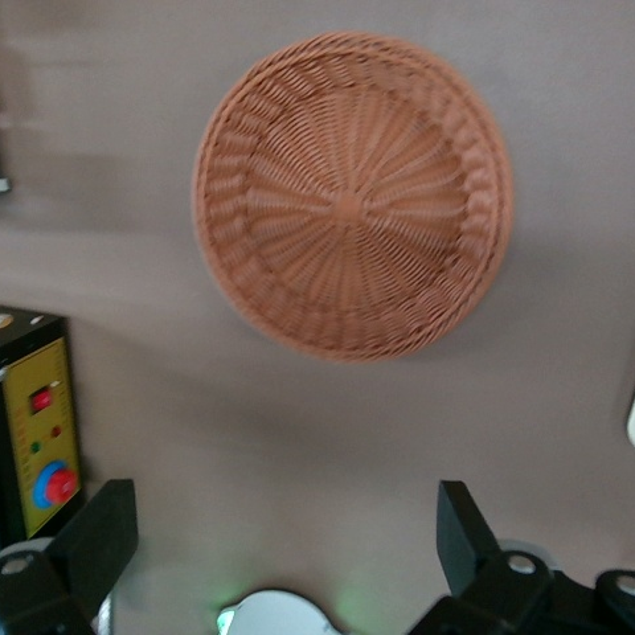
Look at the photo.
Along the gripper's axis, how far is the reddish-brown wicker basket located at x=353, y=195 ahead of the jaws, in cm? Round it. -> 37 cm
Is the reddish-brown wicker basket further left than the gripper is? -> no
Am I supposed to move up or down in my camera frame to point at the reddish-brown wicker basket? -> up
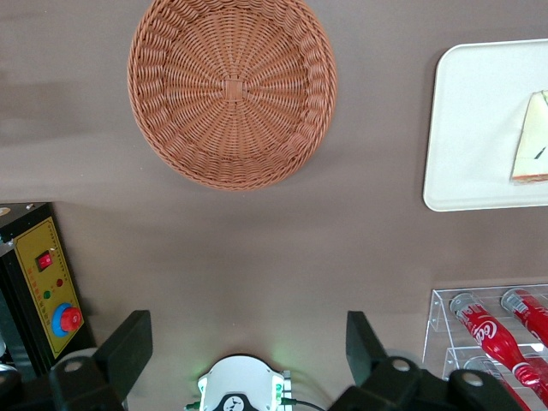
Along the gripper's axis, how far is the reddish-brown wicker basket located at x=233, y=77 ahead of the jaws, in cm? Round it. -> 38 cm
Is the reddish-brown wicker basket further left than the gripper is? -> yes
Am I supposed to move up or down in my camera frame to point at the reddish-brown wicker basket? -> up
